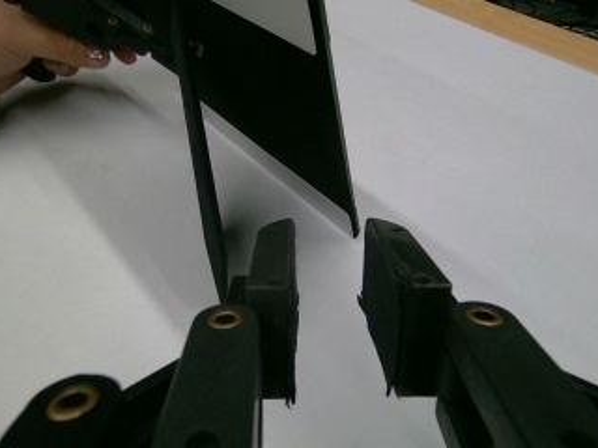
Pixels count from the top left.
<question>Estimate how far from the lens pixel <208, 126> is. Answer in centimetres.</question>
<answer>roughly 29.9 centimetres</answer>
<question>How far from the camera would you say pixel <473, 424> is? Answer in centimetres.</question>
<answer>roughly 6.6 centimetres</answer>
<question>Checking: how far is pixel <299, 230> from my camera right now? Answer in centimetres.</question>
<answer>roughly 23.9 centimetres</answer>
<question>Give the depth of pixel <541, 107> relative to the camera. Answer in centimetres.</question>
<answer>roughly 30.2 centimetres</answer>
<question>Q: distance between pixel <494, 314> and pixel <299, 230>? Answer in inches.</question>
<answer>roughly 6.8 inches</answer>
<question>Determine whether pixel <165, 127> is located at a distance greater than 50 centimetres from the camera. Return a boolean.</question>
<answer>false</answer>
